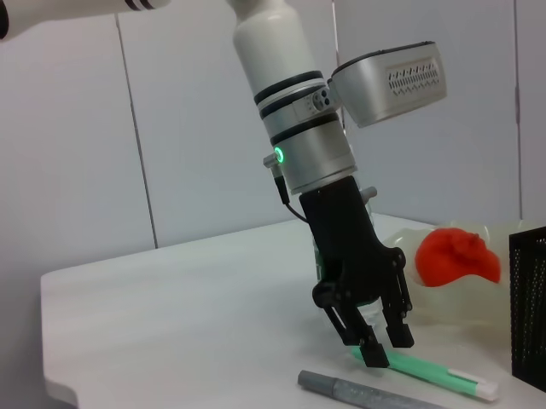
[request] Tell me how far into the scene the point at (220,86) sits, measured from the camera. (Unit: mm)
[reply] I'd estimate 924 mm.
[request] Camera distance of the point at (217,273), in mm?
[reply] That's 726 mm.
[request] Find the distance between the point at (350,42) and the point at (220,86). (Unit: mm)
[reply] About 259 mm.
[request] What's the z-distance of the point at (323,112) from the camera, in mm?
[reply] Close to 394 mm.
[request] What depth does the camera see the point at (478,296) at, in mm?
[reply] The depth is 445 mm.
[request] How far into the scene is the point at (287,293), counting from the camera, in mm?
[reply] Somewhere near 620 mm.
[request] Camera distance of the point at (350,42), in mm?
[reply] Looks like 971 mm.
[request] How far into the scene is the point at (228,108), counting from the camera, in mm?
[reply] That's 936 mm.
